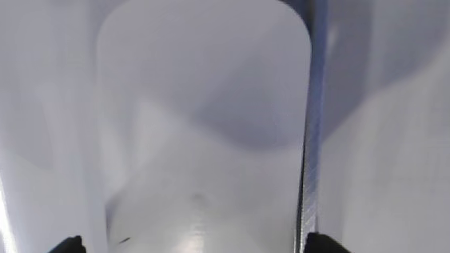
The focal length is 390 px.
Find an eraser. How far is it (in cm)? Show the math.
Location: (203, 184)
Opposite edges: (105, 183), (300, 183)
Size in the image = 300 − 105 = 195 px
Physical size ≈ 6.1 cm
Distance = focal length × physical size ÷ size in the image = 390 × 6.1 ÷ 195 = 12.2 cm
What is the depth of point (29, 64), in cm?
14.5
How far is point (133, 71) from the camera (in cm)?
11.7
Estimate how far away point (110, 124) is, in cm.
12.1
